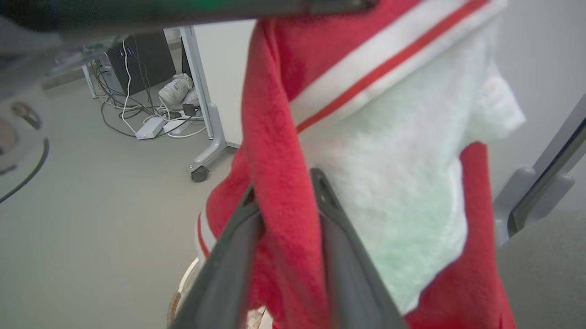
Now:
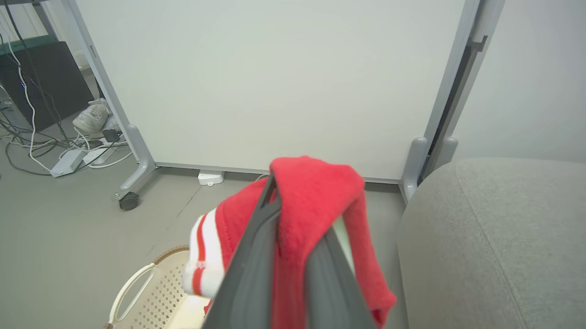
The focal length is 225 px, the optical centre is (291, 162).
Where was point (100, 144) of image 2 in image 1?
[179, 116]
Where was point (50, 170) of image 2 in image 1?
[136, 132]
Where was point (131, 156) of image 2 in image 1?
[204, 131]
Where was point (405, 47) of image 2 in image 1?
[538, 60]
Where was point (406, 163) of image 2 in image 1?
[500, 193]
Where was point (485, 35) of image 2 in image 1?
out of view
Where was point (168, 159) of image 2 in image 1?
[236, 140]
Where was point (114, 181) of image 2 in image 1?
[187, 152]
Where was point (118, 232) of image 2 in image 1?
[186, 201]
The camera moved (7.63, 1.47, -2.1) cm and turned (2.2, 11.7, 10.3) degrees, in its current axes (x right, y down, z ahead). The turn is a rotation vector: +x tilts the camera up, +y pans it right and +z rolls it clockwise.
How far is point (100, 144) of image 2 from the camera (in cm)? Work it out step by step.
Match in image 1: (179, 116)
Lens distortion: small
With the camera's turn undone = (179, 116) rotated by (-2.2, -11.7, -10.3) degrees = (108, 147)
Disparity in x = 108 − 100 = 8 px, too small to triangulate
Depth by eye ≈ 109.8 cm
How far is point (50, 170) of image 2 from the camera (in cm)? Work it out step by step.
Match in image 1: (136, 132)
Lens distortion: too large to triangulate
Depth by eye ≈ 95.1 cm
